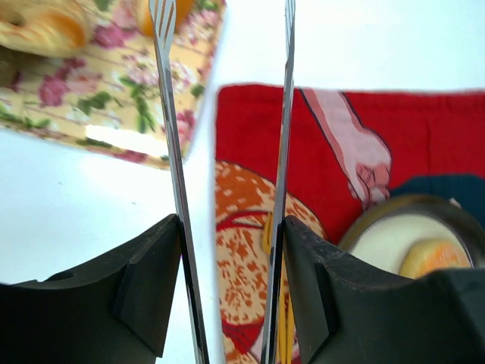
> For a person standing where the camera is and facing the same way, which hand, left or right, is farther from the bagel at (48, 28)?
right
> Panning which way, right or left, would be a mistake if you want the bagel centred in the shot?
right
